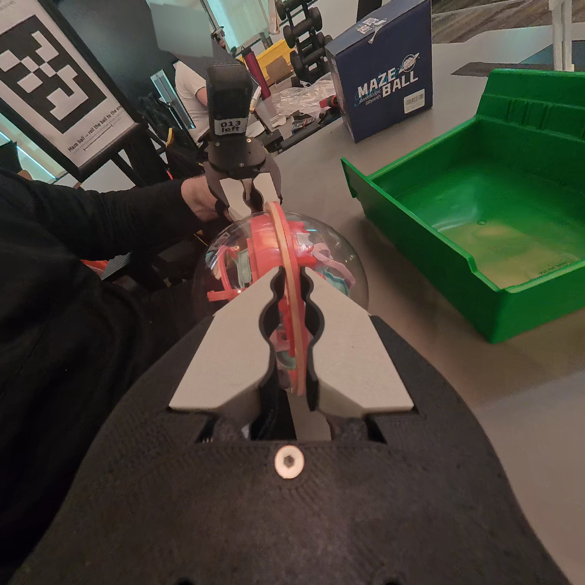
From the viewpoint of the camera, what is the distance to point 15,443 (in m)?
0.22

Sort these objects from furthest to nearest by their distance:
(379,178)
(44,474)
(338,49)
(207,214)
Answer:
(338,49) → (207,214) → (379,178) → (44,474)

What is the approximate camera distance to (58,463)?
23.8 centimetres

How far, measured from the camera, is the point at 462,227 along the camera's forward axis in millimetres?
307

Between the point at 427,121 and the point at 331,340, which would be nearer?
the point at 331,340

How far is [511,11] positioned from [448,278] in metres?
3.91

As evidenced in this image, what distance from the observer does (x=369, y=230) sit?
0.38 meters

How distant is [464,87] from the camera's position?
0.52 m

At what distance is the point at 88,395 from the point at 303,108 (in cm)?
98.4

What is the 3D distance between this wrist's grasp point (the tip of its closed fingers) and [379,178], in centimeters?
30.1

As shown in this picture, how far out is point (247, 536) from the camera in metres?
0.04

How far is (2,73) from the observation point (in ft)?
1.57

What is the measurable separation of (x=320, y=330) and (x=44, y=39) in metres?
0.86

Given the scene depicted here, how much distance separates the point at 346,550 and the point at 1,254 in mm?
407

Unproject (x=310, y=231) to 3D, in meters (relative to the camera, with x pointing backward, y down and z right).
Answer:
(-0.182, -0.046, 0.014)

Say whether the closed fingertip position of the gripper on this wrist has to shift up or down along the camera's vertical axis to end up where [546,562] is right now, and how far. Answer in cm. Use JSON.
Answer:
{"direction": "down", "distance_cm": 6.0}

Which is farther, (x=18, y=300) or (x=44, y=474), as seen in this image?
(x=18, y=300)

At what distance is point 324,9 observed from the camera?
3.69 m

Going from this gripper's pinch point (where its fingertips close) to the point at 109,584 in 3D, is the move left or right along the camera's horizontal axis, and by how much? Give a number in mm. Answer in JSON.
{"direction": "left", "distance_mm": 27}

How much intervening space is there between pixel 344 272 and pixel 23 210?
1.406ft

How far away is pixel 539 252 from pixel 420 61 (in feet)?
1.48

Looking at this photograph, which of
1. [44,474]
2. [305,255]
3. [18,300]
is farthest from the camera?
[18,300]

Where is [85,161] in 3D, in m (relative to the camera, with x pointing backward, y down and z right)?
(-0.598, -0.320, -0.504)

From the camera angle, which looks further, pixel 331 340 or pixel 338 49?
pixel 338 49

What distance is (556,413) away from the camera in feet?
0.59

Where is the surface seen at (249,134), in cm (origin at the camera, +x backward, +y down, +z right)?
(-106.7, -68.7, -18.5)

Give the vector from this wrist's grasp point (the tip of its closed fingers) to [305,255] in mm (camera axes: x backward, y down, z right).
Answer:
(-10, -9, 8)
